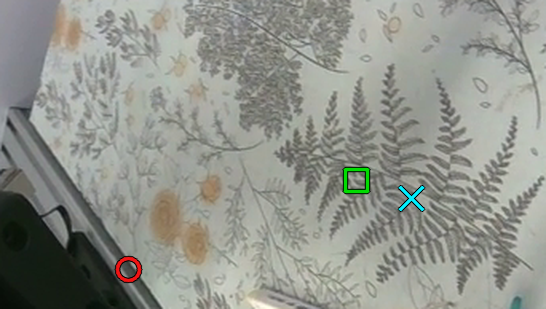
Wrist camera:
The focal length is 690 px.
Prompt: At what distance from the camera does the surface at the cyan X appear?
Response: approximately 33.4 cm

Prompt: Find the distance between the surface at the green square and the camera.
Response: approximately 35.9 cm

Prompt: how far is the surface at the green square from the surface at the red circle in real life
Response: approximately 23.1 cm

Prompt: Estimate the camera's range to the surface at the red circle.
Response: approximately 51.6 cm

